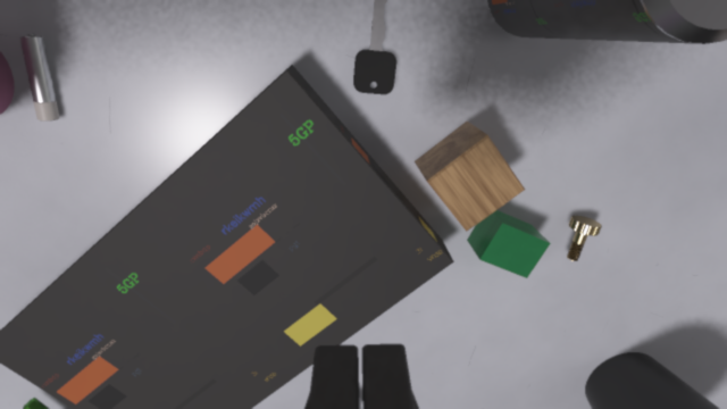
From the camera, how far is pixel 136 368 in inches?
10.99

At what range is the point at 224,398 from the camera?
29.4 cm

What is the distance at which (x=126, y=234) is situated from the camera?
0.244 m

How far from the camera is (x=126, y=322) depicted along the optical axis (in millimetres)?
265

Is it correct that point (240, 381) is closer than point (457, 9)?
No

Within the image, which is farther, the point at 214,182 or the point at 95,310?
the point at 95,310

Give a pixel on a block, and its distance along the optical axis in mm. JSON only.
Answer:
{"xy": [508, 243], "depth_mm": 269}

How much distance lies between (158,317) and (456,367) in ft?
0.728

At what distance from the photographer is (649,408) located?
11.66 inches

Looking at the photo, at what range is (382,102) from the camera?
0.259 metres

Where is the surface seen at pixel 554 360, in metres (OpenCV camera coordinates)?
(0.154, 0.126, 0.345)

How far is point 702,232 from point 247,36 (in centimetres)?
33.7

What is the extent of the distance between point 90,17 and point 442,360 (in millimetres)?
323

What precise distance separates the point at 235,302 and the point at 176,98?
0.417ft

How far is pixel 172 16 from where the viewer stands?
233 mm

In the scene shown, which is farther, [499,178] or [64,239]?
[64,239]

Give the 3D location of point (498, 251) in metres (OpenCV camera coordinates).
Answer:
(0.085, 0.030, 0.271)

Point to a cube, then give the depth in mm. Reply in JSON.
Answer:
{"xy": [469, 175], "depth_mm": 237}

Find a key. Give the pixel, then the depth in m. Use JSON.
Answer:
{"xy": [375, 59], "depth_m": 0.246}

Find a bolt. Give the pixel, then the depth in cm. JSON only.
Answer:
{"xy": [582, 232], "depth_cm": 28.3}

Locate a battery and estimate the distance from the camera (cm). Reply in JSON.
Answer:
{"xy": [40, 77], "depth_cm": 23.1}

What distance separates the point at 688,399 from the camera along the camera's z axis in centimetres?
29.3

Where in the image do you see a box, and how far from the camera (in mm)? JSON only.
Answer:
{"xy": [231, 269], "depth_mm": 257}
